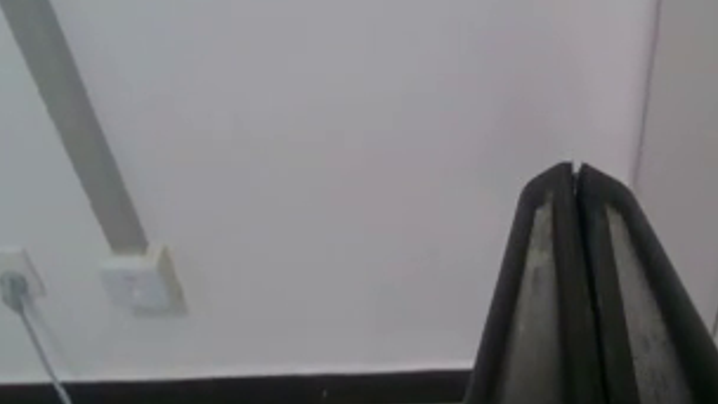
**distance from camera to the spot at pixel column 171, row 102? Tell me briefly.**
Looks like 702mm.

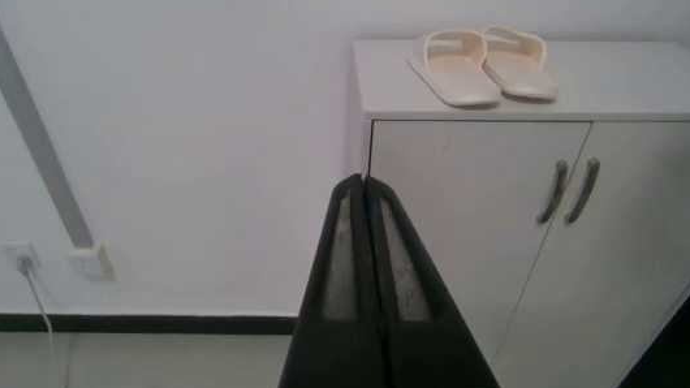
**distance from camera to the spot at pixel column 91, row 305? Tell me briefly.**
Looks like 872mm.

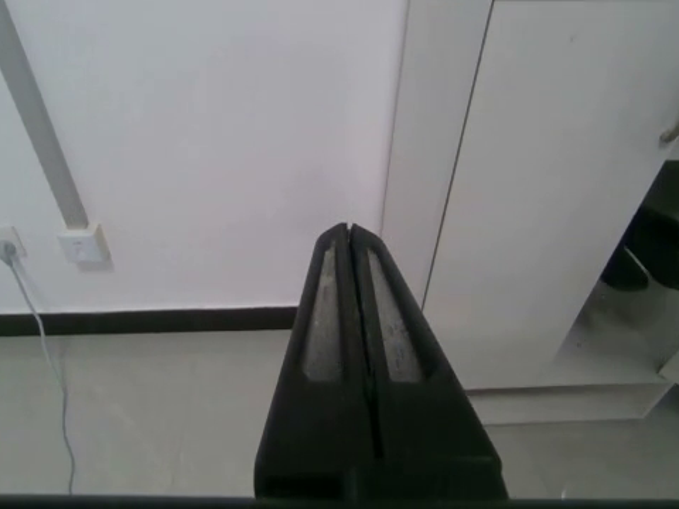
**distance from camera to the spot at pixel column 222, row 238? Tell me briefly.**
Looks like 765mm.

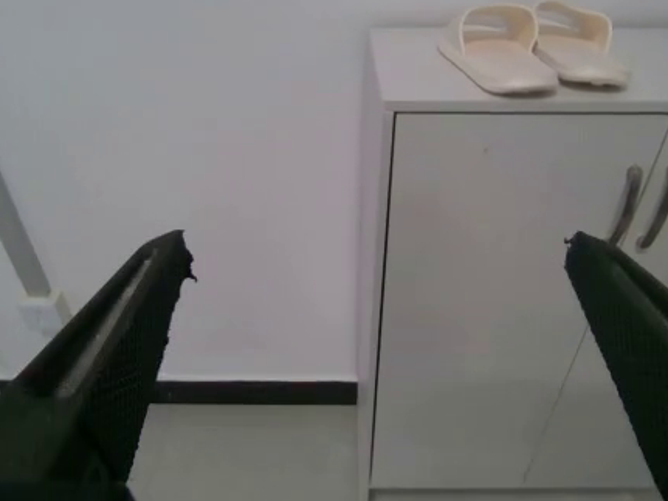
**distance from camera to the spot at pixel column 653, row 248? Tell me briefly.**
Looks like 456mm.

